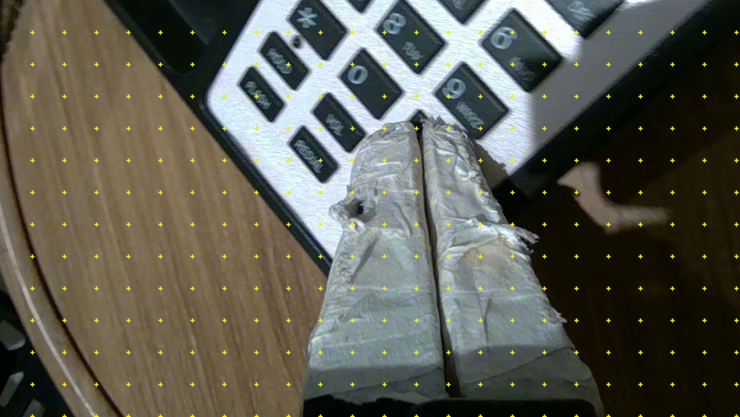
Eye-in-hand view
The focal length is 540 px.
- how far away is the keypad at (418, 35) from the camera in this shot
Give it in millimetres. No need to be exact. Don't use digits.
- one hundred twelve millimetres
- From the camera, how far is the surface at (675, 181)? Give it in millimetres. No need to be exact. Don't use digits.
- one hundred thirty-four millimetres
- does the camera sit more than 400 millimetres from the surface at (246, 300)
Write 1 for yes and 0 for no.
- 0
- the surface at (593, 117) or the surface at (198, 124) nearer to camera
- the surface at (593, 117)
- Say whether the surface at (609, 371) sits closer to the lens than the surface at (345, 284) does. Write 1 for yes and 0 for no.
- 0
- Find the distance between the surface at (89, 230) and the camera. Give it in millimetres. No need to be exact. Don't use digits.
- two hundred twenty-nine millimetres
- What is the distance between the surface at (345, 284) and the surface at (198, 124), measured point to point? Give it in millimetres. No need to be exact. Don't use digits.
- one hundred thirty-one millimetres
